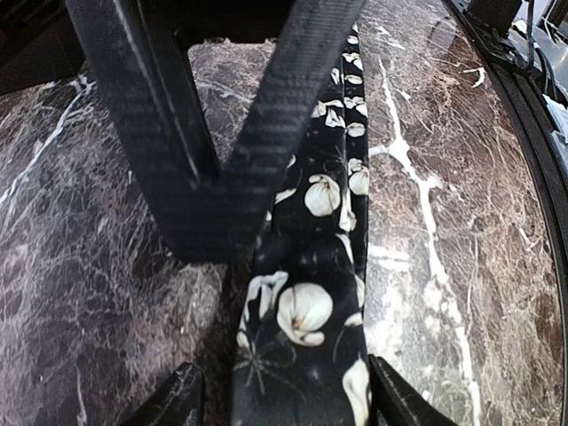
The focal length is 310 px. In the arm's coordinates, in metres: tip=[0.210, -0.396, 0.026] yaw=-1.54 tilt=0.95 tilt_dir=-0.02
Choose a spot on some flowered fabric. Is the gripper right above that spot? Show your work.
Flowered fabric: pixel (300, 373)
Spot straight below the gripper: (283, 375)
Offset right in the image ≈ 0.003 m
Offset up in the image ≈ 0.001 m
Image right, in the arm's axes = (cos(yaw), sin(yaw)) = (cos(-1.54), sin(-1.54)) = (0.031, -1.000)
Image up, in the arm's axes = (-sin(yaw), cos(yaw)) = (1.000, 0.031)
Move = offset right × image right + offset up × image up = 0.003 × (0.031, -1.000) + 0.001 × (1.000, 0.031) = (0.001, -0.003) m
Goal = tip + move = (0.210, -0.396) + (0.001, -0.003) = (0.211, -0.399) m
Length of the move = √(0.001² + (-0.003)²) = 0.003 m
Lined up (within 0.02 m)? 0.003 < 0.02, so yes
